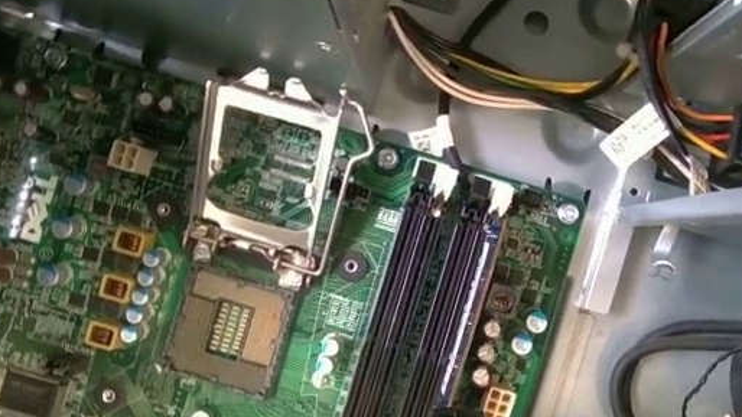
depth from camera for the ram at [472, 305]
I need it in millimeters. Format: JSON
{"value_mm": 195}
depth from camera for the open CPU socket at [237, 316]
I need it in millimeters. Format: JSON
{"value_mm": 217}
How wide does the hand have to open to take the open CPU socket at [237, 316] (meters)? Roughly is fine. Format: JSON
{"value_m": 0.04}
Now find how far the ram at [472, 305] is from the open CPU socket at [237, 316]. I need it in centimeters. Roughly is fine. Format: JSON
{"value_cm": 9}
